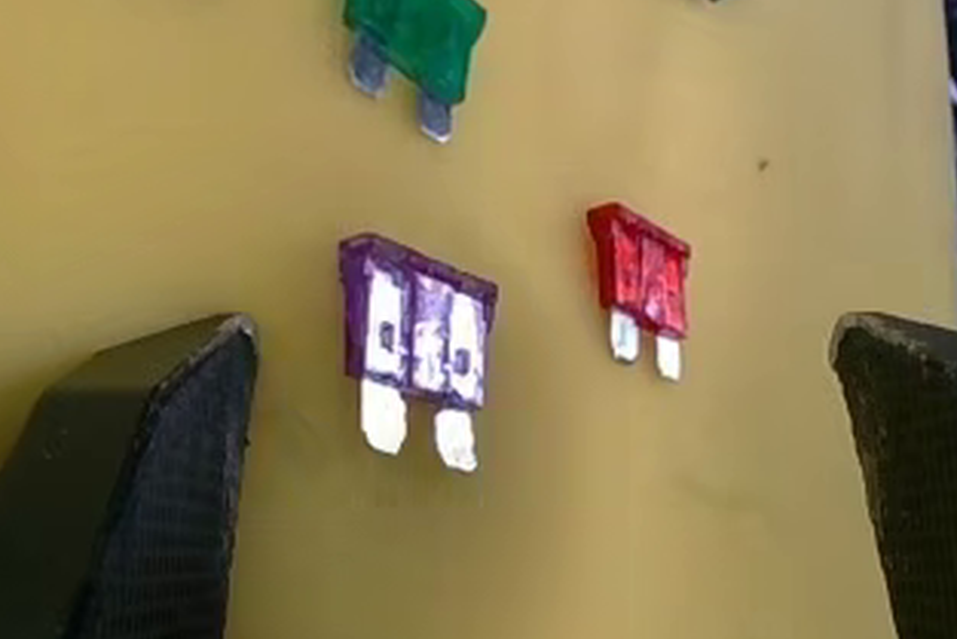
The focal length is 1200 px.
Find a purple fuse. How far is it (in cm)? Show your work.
Position in the image: (417, 310)
Opposite edges: (397, 450), (420, 255)
Apparent span = sqrt((420 - 397)^2 + (450 - 255)^2) = 196 px
Physical span: about 1.8 cm
Distance = focal length * physical span / apparent span = 1200 * 1.8 / 196 = 11.0 cm
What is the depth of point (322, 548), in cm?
9.5
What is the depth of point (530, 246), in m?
0.13
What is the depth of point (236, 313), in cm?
9.7
